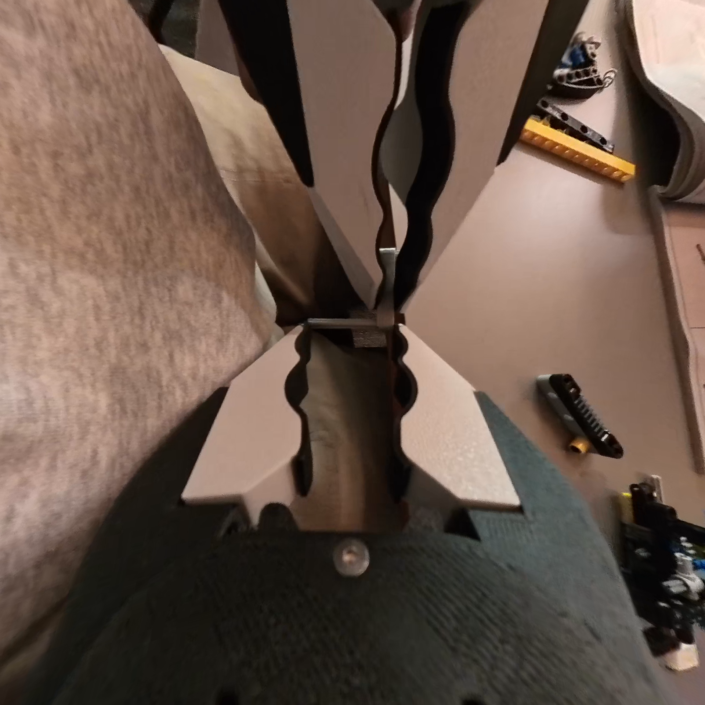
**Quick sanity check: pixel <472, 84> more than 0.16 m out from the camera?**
No

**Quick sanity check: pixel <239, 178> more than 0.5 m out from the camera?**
No

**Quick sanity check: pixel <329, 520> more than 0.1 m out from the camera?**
Yes

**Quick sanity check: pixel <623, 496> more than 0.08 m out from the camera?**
Yes

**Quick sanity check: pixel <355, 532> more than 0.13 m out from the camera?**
No

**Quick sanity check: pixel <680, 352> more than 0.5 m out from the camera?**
No

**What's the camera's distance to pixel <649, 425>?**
0.187 m

